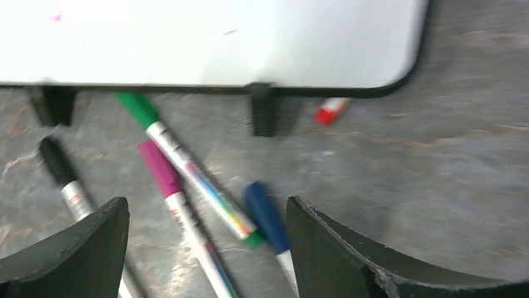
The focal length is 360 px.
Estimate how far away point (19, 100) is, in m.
0.284
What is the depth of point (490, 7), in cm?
18.4
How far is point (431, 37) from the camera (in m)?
0.191
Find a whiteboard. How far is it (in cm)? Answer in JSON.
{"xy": [310, 24], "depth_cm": 16.3}
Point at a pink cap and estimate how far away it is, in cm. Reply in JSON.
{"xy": [158, 165], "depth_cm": 22.8}
